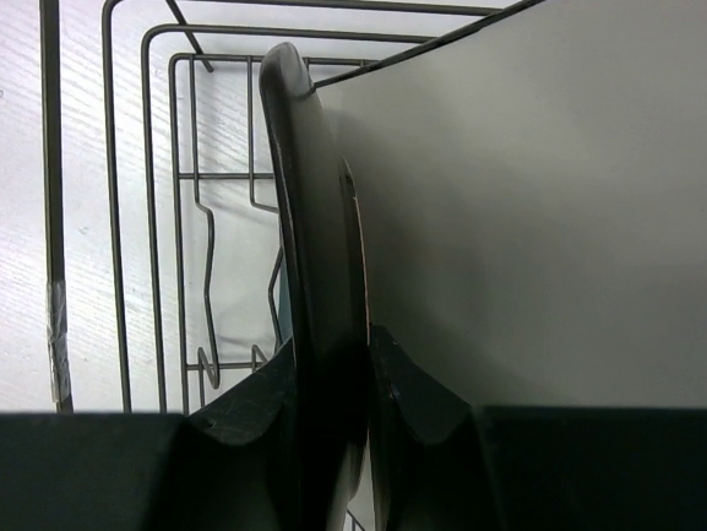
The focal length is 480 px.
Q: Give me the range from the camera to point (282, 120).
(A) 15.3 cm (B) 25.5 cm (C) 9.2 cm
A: C
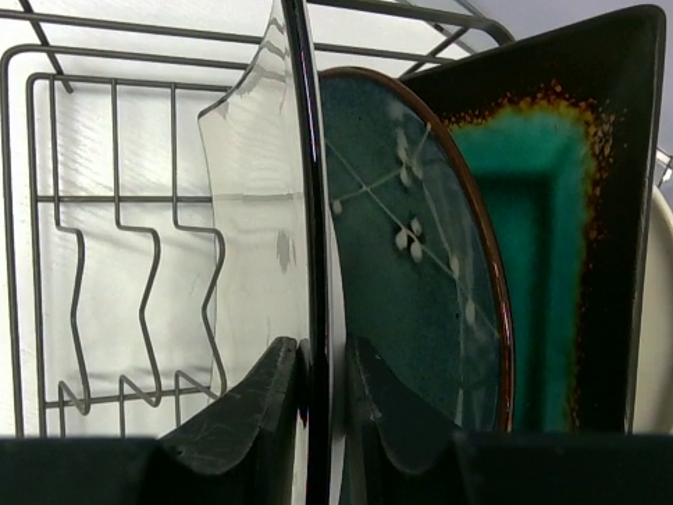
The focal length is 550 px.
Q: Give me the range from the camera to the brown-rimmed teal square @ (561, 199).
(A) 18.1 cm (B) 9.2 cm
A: A
